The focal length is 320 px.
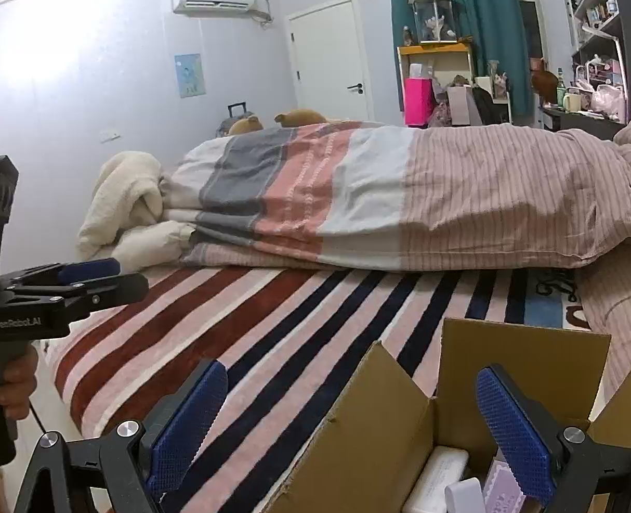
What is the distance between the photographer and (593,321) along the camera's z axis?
0.335 meters

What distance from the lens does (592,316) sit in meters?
0.343

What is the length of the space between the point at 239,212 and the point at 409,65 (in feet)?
8.221

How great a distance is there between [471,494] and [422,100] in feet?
8.810

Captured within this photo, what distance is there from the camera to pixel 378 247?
571 millimetres

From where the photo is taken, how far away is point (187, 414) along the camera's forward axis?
0.077m

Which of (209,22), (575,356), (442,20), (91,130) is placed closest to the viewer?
(575,356)

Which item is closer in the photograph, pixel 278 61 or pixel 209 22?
pixel 209 22

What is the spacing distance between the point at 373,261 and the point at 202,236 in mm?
446

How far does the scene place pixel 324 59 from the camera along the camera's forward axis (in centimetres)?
298.7

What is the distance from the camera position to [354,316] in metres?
0.514

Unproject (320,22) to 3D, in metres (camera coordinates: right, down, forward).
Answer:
(-0.013, -2.515, 2.778)

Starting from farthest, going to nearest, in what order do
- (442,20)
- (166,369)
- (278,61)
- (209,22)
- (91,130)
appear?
(278,61), (209,22), (442,20), (91,130), (166,369)

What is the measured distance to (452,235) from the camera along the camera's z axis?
0.494m

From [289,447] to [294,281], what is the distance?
0.367 meters

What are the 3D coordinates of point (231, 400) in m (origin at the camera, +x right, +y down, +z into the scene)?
(-0.116, 0.189, 0.389)

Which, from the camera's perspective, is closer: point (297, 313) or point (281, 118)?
point (297, 313)

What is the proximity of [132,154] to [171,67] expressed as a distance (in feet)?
6.394

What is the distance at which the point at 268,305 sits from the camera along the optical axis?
1.898 ft

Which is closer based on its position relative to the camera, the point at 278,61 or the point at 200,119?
the point at 200,119

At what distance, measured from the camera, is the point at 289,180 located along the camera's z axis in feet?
2.338

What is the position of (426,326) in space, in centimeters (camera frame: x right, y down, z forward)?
(16.6, 10.5, 45.4)

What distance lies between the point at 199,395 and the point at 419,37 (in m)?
3.029
